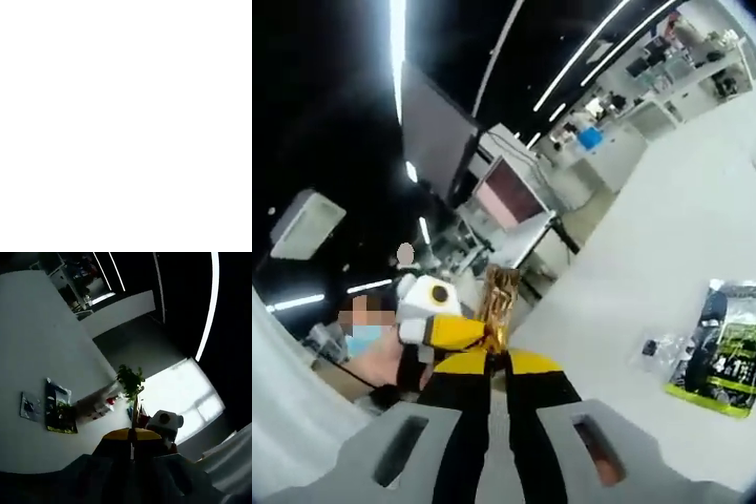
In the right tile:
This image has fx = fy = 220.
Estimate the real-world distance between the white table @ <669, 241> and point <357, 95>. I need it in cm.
256.7 centimetres
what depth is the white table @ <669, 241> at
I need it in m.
0.342 metres
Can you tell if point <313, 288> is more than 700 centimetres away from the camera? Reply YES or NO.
NO
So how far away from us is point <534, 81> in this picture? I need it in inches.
145.0 inches
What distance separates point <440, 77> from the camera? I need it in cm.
219.5 centimetres
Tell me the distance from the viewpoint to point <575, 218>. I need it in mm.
3496 millimetres
